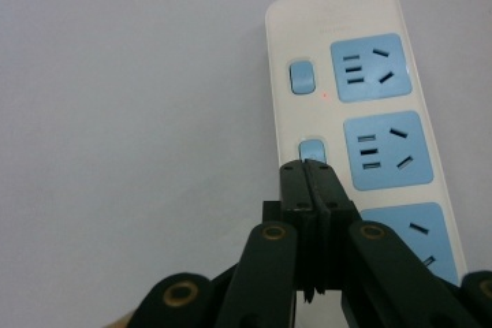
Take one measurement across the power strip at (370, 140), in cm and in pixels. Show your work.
Actual size ≈ 7.2 cm
Opposite edges: (280, 163), (431, 126)
Size in pixels = sqrt((431 - 280)^2 + (163 - 126)^2) = 155 px
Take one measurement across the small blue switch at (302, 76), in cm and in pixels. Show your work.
Actual size ≈ 1.2 cm
Opposite edges: (290, 78), (313, 76)
Size in pixels = sqrt((313 - 290)^2 + (78 - 76)^2) = 23 px
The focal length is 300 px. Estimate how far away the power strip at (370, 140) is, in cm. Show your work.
Depth = focal length * actual size / size in pixels = 300 * 7.2 / 155 = 13.9 cm
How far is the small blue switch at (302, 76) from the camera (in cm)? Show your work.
Depth = focal length * actual size / size in pixels = 300 * 1.2 / 23 = 15.7 cm
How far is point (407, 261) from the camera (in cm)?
6.1
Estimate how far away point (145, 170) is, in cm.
17.6
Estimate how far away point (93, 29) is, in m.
0.209
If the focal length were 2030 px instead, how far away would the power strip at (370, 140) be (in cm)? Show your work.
Depth = focal length * actual size / size in pixels = 2030 * 7.2 / 155 = 94.3 cm
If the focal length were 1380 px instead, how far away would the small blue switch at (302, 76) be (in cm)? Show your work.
Depth = focal length * actual size / size in pixels = 1380 * 1.2 / 23 = 72.0 cm
